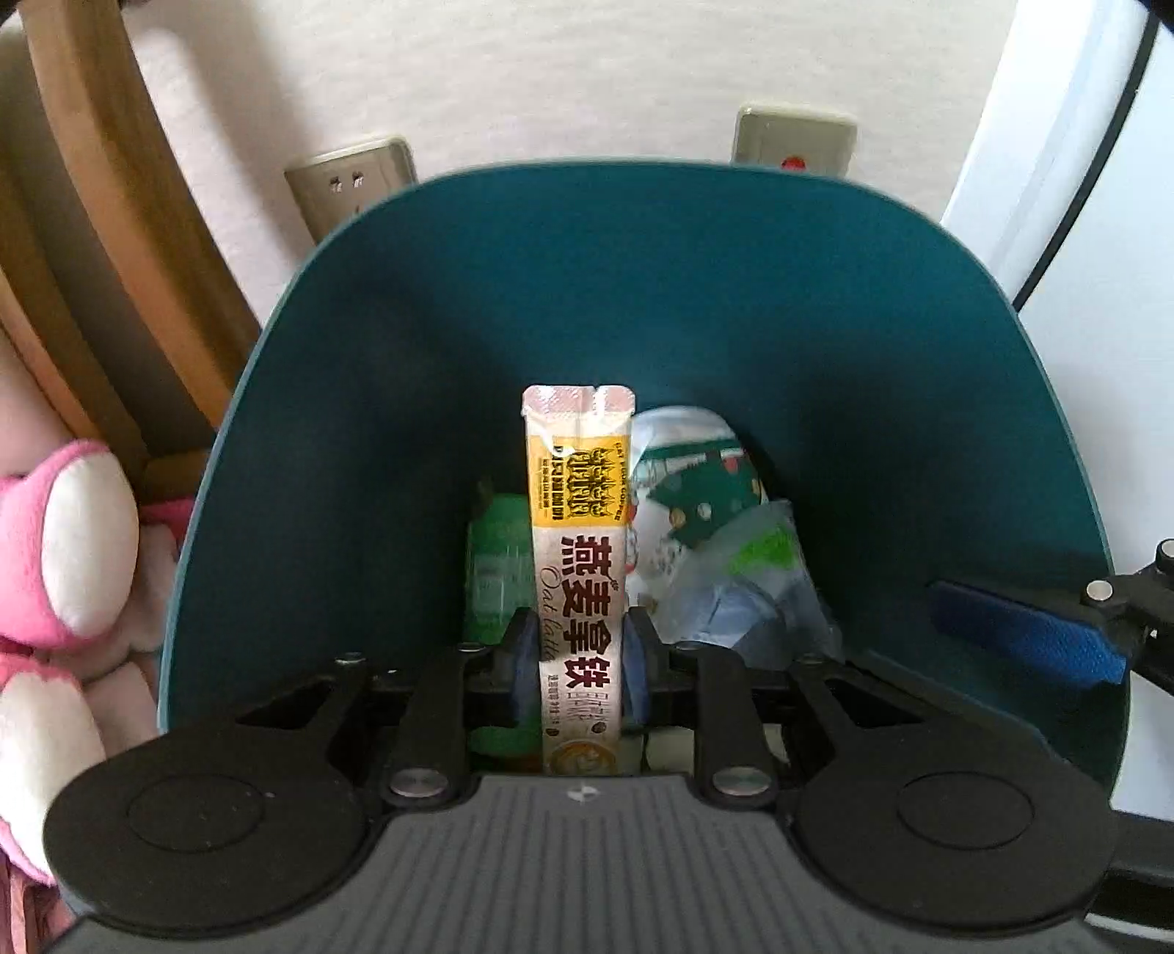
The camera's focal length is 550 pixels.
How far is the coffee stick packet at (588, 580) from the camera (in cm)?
12.2
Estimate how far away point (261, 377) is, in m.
0.124
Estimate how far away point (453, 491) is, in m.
0.242
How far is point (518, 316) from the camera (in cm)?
21.0
